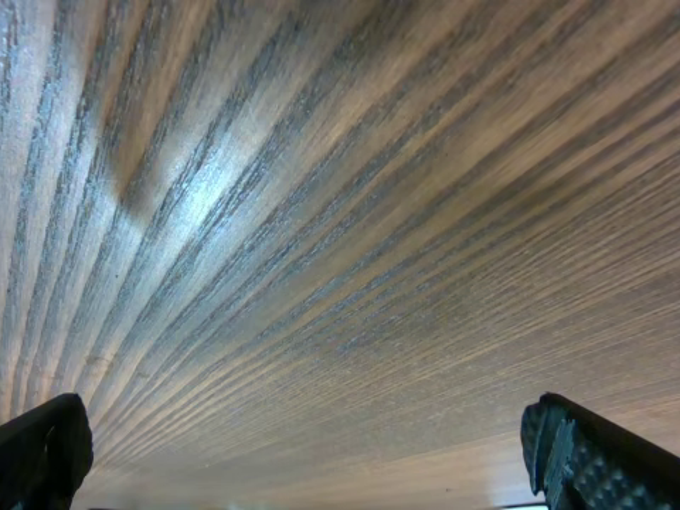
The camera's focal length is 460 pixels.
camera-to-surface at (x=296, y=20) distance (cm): 5.6
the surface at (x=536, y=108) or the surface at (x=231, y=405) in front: surface at (x=536, y=108)
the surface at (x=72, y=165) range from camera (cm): 7.5
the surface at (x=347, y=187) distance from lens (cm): 8.1
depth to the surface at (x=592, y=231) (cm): 9.1
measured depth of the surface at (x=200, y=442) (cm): 24.8
